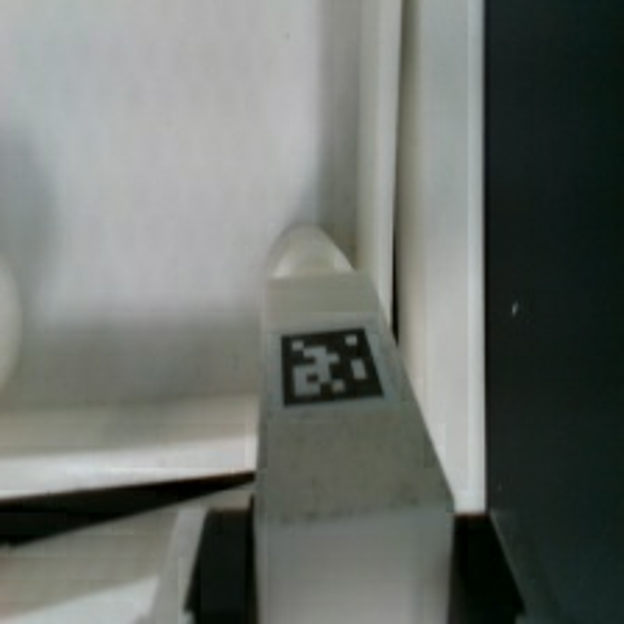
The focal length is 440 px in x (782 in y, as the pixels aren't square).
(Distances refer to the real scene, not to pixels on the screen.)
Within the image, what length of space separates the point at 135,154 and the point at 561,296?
16.7 cm

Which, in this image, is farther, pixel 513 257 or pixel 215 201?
pixel 513 257

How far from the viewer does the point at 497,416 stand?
18.3cm

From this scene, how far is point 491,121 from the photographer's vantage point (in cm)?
17.0

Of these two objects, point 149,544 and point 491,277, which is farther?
point 491,277

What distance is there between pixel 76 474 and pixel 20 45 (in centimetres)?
8.2

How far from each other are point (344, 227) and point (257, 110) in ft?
0.13

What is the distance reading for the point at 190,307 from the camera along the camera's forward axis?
0.16 m

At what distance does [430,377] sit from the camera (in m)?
0.15

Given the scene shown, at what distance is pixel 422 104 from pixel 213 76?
0.07m

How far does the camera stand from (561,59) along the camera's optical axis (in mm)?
171

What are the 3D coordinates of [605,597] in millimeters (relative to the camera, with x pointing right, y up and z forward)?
(132, -75, 200)

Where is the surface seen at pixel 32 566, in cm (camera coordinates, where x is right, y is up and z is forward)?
(-9.6, -4.9, 14.8)

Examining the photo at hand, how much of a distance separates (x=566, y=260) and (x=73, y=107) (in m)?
0.19

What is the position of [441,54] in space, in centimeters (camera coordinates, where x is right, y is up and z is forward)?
(3.8, 4.4, 13.6)

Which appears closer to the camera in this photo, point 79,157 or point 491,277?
point 79,157

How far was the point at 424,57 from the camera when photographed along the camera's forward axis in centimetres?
13.5

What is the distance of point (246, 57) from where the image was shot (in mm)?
152

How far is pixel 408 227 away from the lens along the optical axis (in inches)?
5.72

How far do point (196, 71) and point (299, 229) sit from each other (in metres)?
0.05

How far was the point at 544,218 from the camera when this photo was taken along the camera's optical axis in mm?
177
